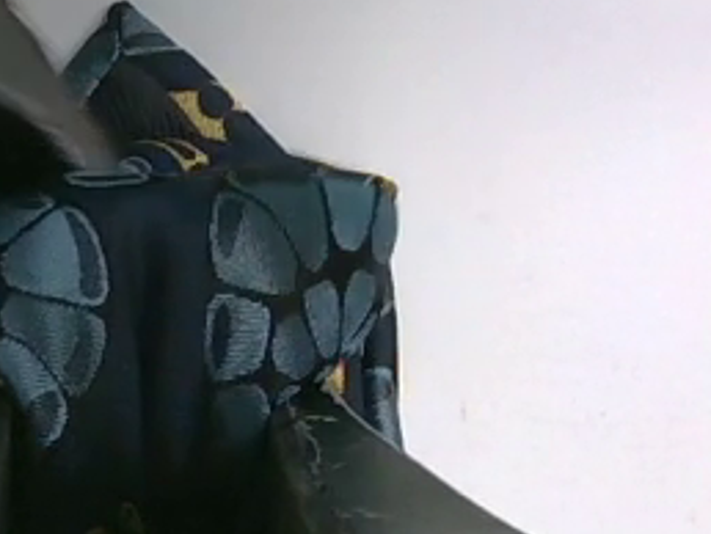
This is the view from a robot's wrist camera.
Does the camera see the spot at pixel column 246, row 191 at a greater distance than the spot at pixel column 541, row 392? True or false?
False
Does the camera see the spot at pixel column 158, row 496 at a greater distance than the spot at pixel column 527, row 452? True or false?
False
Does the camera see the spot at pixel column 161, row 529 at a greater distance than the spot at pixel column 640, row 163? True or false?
False
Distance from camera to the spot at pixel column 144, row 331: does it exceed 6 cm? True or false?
True
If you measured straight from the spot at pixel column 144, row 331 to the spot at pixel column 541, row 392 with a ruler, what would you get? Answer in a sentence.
The distance is about 8.3 cm.
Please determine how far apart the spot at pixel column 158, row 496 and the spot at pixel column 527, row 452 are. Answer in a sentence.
It's about 8.1 cm.
